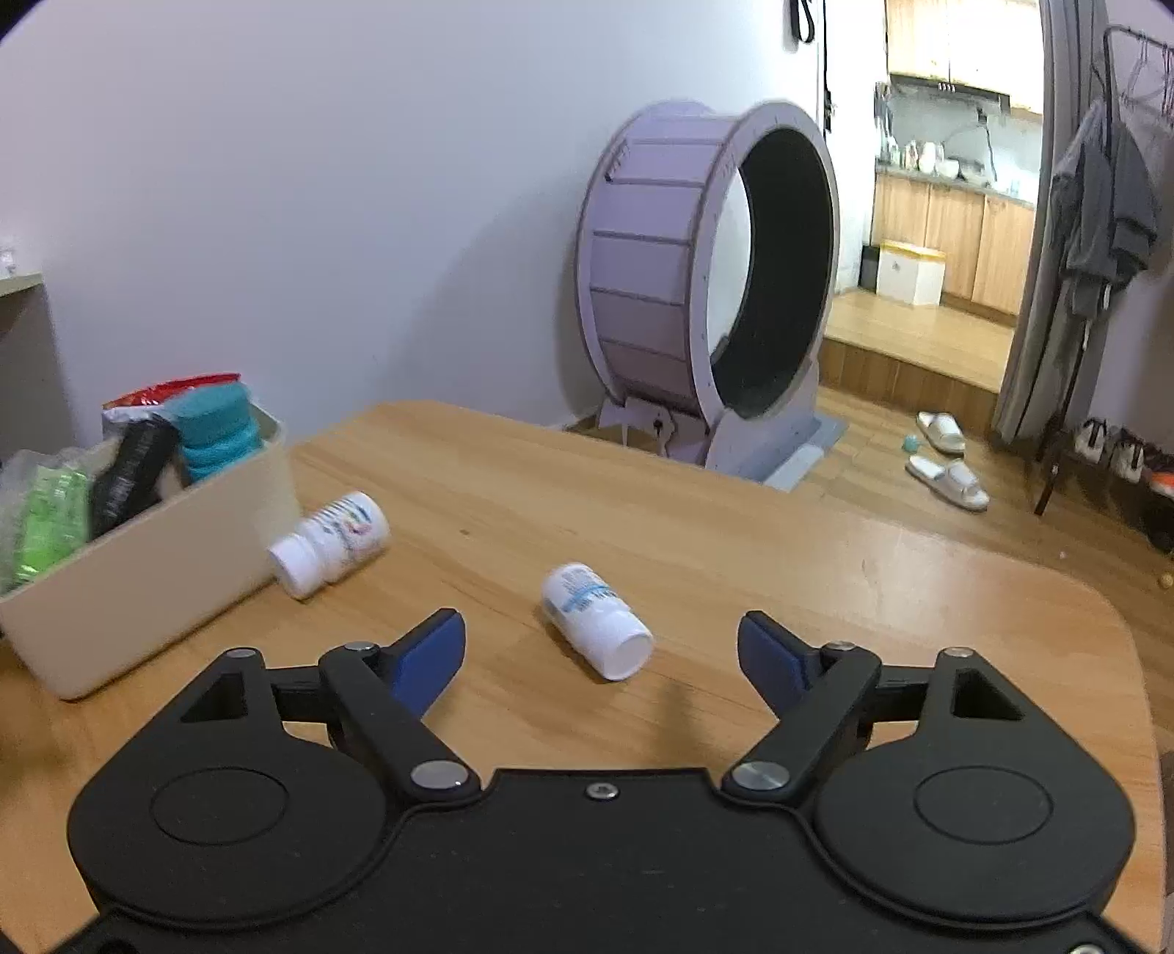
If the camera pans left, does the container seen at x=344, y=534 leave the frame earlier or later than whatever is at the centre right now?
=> later
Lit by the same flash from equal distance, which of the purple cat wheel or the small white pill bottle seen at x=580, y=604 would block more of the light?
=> the purple cat wheel
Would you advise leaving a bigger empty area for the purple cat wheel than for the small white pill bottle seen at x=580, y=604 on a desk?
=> yes
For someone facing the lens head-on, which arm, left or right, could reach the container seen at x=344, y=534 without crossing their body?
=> right
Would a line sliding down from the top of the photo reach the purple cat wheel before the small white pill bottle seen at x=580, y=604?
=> yes
